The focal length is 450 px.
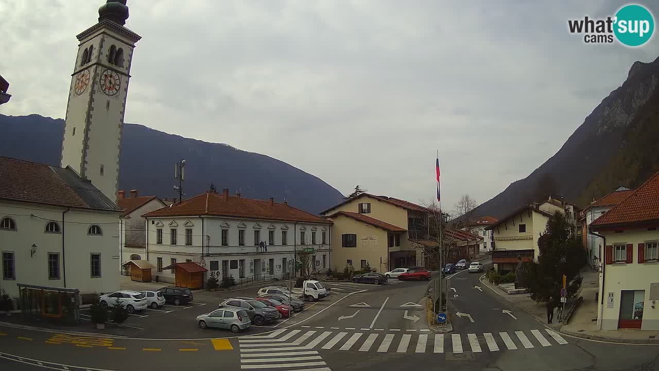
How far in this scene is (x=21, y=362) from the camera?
1795 centimetres

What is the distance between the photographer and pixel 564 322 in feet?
84.7

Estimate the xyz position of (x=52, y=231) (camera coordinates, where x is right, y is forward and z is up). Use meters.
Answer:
(-20.17, 32.41, -3.35)

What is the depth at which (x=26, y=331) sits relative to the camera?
78.9 feet

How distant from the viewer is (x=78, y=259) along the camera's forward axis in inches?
1337

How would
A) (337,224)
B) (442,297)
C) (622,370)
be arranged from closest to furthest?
1. (622,370)
2. (442,297)
3. (337,224)

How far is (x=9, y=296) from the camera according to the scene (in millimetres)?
28688

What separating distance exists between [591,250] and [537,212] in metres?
12.1

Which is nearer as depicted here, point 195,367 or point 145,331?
point 195,367

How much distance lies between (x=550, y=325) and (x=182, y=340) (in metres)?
20.8

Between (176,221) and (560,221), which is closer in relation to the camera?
(560,221)

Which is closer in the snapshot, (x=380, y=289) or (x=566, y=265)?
(x=566, y=265)

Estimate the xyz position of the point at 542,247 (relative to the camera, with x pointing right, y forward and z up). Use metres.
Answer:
(13.99, 29.20, -4.03)

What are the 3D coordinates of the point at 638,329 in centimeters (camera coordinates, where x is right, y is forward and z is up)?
(1578, 2273, -732)

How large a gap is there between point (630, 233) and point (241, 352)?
21077 mm

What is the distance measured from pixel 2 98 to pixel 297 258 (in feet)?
135

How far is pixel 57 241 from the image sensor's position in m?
32.6

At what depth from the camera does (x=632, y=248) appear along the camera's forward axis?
2358 centimetres

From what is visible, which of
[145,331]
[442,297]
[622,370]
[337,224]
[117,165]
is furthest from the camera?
[337,224]

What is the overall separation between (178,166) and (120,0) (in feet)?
61.9

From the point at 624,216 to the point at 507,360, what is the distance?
11522mm

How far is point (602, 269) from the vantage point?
25.1m

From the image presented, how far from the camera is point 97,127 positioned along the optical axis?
1662 inches
